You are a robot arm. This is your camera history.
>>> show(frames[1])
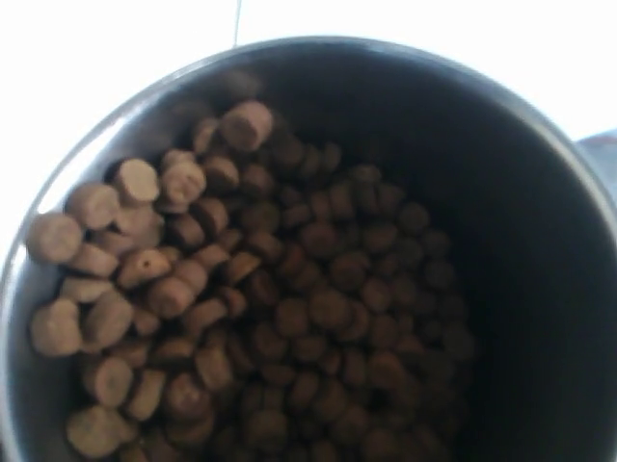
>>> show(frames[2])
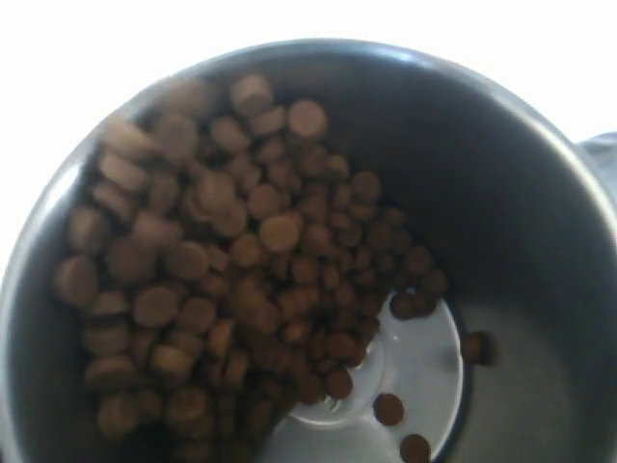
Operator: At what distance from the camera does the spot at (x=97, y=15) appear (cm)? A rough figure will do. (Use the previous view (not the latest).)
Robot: About 33 cm.
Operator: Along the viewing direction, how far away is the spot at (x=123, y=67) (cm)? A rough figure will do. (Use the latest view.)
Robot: It's about 36 cm away.
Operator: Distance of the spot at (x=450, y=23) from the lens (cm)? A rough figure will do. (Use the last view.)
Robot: Roughly 37 cm.
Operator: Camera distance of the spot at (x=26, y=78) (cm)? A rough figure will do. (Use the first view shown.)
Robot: Approximately 29 cm.
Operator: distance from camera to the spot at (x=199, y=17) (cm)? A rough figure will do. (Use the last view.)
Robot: Close to 37 cm.
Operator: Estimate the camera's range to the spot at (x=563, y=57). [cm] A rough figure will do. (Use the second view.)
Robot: Estimated at 35 cm.
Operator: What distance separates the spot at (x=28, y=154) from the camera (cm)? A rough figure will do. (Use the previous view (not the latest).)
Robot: The spot at (x=28, y=154) sits about 30 cm away.
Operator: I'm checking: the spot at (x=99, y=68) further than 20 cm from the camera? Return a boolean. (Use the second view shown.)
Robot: true
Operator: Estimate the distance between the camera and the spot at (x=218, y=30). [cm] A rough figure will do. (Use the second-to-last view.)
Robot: Roughly 46 cm from the viewpoint.
